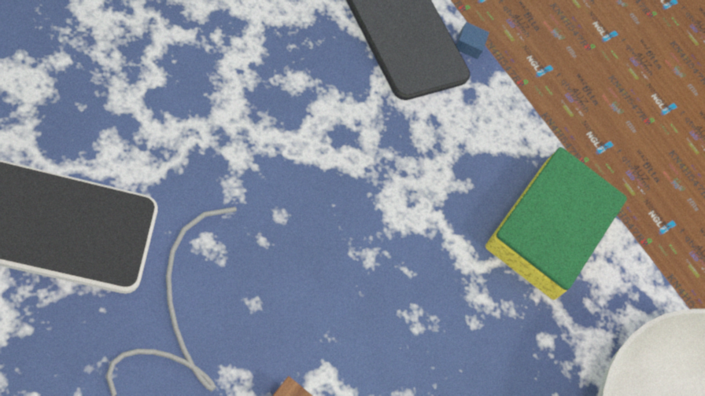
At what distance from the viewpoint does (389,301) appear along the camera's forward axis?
2.608 ft

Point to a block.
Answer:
(471, 40)

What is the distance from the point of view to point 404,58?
88.6 cm

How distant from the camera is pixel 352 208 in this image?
820 millimetres

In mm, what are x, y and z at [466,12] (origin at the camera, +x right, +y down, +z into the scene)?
(187, -304, 1771)

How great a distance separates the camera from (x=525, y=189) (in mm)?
869

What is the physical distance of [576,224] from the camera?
0.837m

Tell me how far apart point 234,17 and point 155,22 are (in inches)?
2.51

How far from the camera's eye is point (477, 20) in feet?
5.813

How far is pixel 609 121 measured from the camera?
175.4 cm

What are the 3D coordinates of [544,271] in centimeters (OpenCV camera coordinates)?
(14.4, 5.5, 81.2)

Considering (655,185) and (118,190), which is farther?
(655,185)

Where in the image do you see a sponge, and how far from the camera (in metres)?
[556,223], 0.832 metres

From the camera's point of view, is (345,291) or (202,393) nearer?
(202,393)

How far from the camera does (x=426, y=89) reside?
0.879 meters

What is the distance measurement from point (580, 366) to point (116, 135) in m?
0.388

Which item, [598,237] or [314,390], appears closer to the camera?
[314,390]

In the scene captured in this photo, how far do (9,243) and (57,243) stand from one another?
0.102 feet

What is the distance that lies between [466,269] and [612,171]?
0.949 meters
